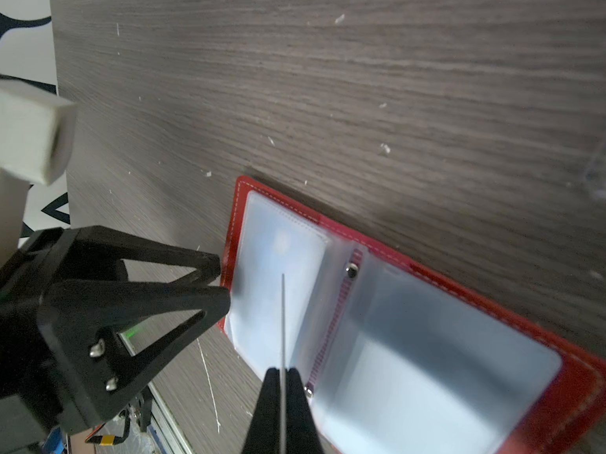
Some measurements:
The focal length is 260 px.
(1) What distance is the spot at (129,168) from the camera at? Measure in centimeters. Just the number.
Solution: 25.5
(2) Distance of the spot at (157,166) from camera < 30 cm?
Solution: Yep
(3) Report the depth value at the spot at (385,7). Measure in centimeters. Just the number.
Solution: 9.7
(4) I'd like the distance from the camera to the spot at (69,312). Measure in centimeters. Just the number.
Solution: 9.6
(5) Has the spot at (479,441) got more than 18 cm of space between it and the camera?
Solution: Nope
